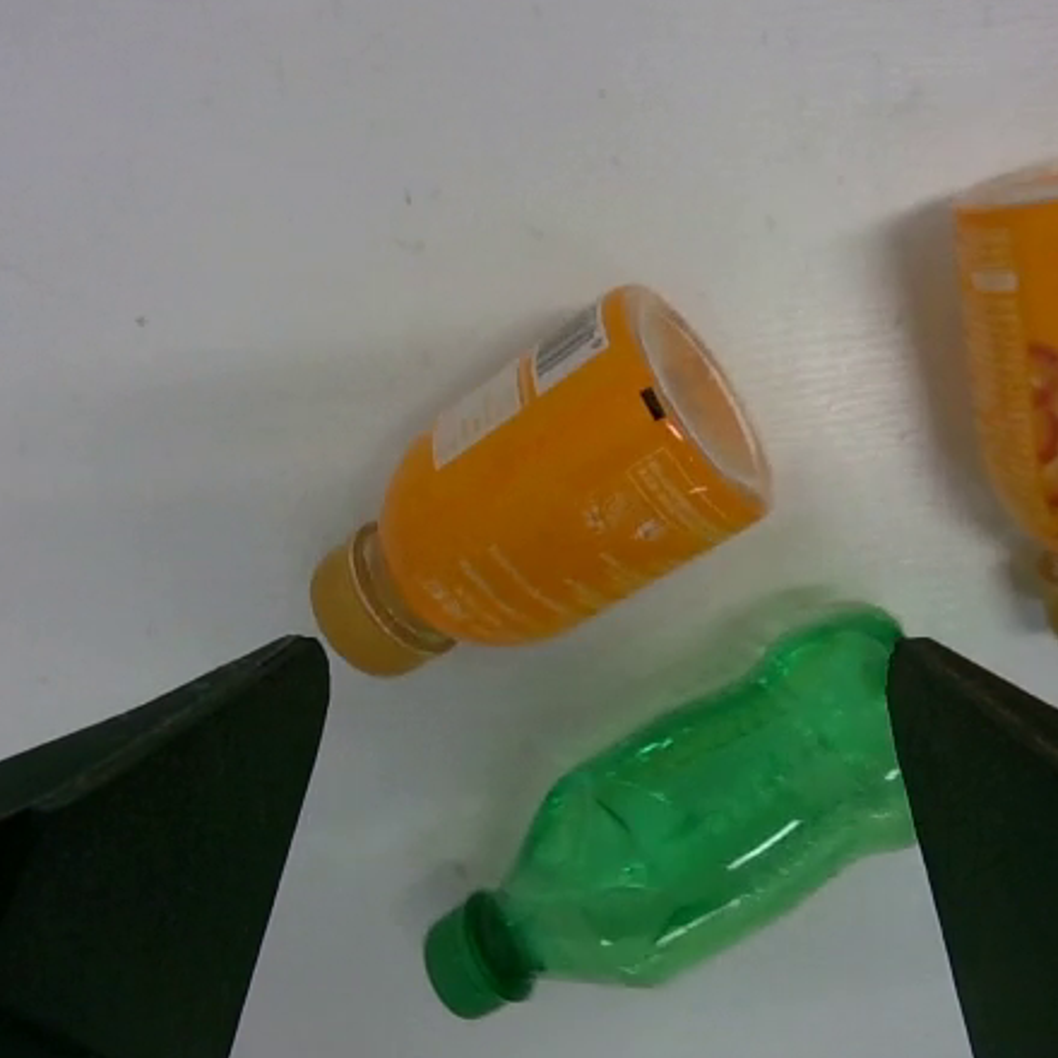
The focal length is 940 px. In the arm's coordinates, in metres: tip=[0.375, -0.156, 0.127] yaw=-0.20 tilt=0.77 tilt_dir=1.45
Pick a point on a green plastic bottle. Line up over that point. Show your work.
Green plastic bottle: pixel (700, 828)
Going straight down, the gripper lands at: (636, 593)
Offset right in the picture ≈ 0.015 m
Offset up in the picture ≈ -0.062 m
Picture right, in the arm's axes = (cos(yaw), sin(yaw)) = (cos(-0.20), sin(-0.20)) = (0.980, -0.199)
Picture up, in the arm's axes = (-sin(yaw), cos(yaw)) = (0.199, 0.980)
Move = offset right × picture right + offset up × picture up = 0.015 × (0.980, -0.199) + (-0.062) × (0.199, 0.980) = (0.002, -0.064) m
New position = tip + move = (0.375, -0.156) + (0.002, -0.064) = (0.377, -0.220) m
Distance to move = √(0.002² + (-0.064)²) = 0.064 m
Lined up to begin with (within 0.02 m)? 0.064 ≥ 0.02, so no
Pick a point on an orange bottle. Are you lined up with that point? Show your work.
Orange bottle: pixel (599, 462)
Going straight down, the gripper lands at: (636, 593)
Offset right in the picture ≈ -0.007 m
Offset up in the picture ≈ 0.029 m
Picture right, in the arm's axes = (cos(yaw), sin(yaw)) = (cos(-0.20), sin(-0.20)) = (0.980, -0.199)
Picture up, in the arm's axes = (-sin(yaw), cos(yaw)) = (0.199, 0.980)
Move = offset right × picture right + offset up × picture up = -0.007 × (0.980, -0.199) + 0.029 × (0.199, 0.980) = (-0.001, 0.030) m
New position = tip + move = (0.375, -0.156) + (-0.001, 0.030) = (0.374, -0.126) m
Distance to move = √((-0.001)² + 0.030²) = 0.030 m
Lined up (within 0.02 m)? 0.030 ≥ 0.02, so no
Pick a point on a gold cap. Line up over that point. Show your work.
Gold cap: pixel (376, 636)
Going straight down, the gripper lands at: (636, 593)
Offset right in the picture ≈ -0.067 m
Offset up in the picture ≈ -0.015 m
Picture right, in the arm's axes = (cos(yaw), sin(yaw)) = (cos(-0.20), sin(-0.20)) = (0.980, -0.199)
Picture up, in the arm's axes = (-sin(yaw), cos(yaw)) = (0.199, 0.980)
Move = offset right × picture right + offset up × picture up = -0.067 × (0.980, -0.199) + (-0.015) × (0.199, 0.980) = (-0.069, -0.001) m
New position = tip + move = (0.375, -0.156) + (-0.069, -0.001) = (0.306, -0.157) m
Distance to move = √((-0.069)² + (-0.001)²) = 0.069 m
Lined up to begin with (within 0.02 m)? 0.069 ≥ 0.02, so no
